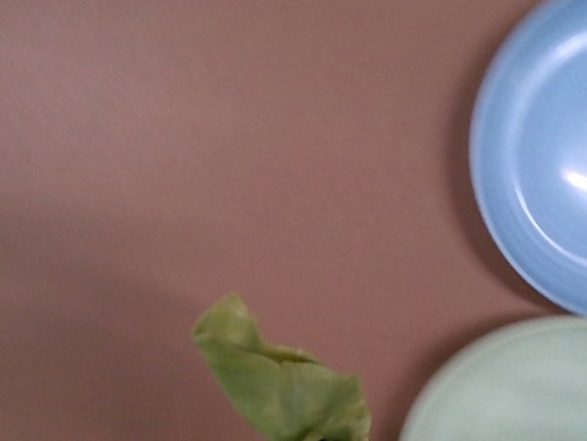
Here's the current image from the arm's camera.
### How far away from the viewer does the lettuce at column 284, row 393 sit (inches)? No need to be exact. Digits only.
6

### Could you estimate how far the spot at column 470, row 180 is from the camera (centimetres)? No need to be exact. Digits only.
34

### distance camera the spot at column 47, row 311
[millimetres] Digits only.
368

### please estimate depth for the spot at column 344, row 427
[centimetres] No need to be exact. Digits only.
14

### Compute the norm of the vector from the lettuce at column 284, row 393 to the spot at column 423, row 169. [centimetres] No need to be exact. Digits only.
22

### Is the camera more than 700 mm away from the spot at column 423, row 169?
No.

